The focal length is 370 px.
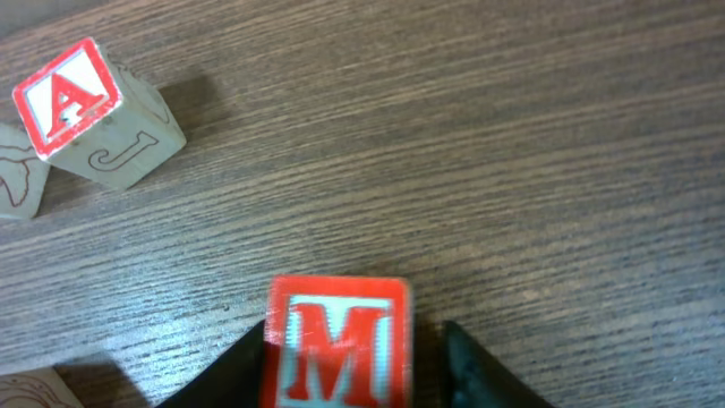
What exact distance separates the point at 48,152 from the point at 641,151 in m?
0.172

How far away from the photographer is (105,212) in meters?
0.133

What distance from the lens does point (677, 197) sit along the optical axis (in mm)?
103

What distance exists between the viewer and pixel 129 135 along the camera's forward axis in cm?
11.5

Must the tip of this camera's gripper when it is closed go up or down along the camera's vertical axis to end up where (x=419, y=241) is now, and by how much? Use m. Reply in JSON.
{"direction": "up", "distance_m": 0.023}

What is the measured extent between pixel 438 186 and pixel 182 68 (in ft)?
0.363

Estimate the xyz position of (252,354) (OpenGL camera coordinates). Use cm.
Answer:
(-2.2, -3.1, -7.4)

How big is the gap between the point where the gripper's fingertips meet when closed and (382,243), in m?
0.030

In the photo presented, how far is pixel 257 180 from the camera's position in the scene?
0.126 metres

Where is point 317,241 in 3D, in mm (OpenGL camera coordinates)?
(-13, -12, -117)

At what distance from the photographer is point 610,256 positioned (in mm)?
102

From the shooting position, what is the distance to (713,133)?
0.349 feet

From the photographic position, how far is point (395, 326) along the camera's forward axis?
78 mm

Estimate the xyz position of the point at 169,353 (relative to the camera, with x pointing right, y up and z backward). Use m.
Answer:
(-0.060, -0.047, -0.115)

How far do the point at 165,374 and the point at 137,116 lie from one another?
8.0cm

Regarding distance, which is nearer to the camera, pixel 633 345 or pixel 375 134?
pixel 633 345

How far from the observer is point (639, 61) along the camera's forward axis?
0.380ft

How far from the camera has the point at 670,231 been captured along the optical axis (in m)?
0.101

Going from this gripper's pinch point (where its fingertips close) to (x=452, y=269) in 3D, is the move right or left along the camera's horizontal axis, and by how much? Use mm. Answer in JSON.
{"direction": "right", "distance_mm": 28}

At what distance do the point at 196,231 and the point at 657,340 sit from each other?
13.9 centimetres

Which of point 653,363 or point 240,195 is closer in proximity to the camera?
point 653,363

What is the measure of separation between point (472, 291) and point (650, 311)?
4.6 cm

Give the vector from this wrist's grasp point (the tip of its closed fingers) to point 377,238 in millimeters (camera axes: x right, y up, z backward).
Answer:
(6, 24, -19)

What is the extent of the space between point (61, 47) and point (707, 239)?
0.807 feet
